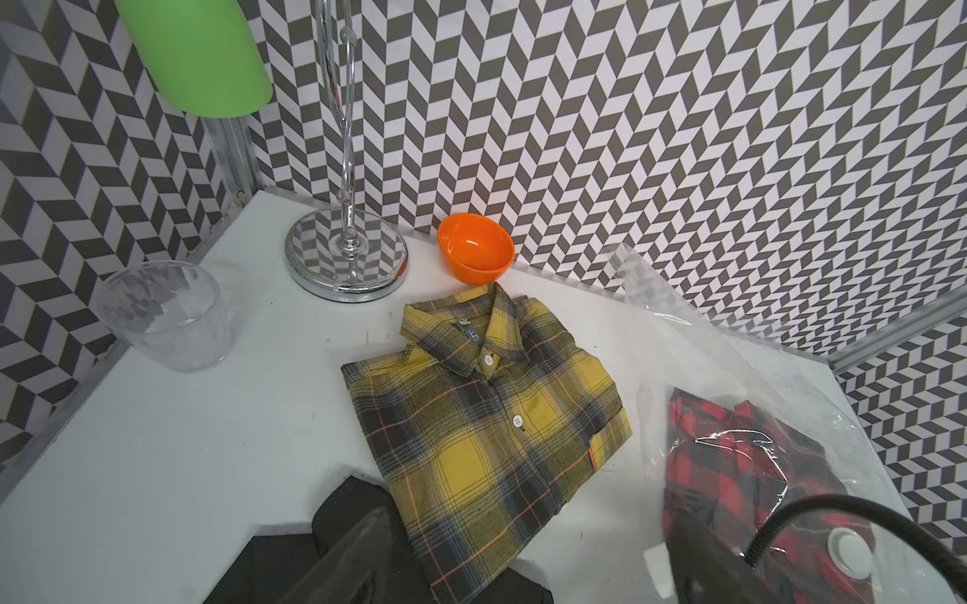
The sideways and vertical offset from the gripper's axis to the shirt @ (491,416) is 6 mm left and 170 mm down.
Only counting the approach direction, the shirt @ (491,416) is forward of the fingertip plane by 215 mm.
